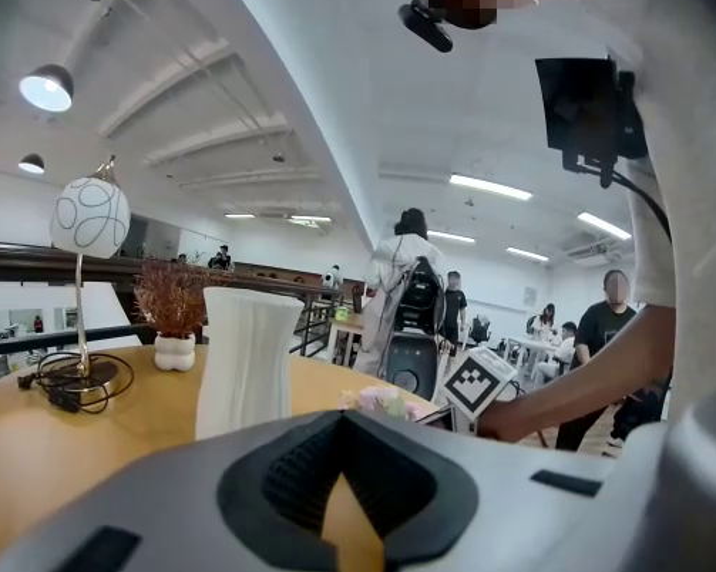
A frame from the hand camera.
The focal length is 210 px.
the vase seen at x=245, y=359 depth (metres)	0.13
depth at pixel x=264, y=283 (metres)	1.22
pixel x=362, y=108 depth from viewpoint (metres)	2.30
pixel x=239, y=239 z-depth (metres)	5.87
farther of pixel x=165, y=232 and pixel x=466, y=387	pixel x=165, y=232
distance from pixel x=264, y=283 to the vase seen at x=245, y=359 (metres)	1.20
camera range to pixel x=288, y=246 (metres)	5.80
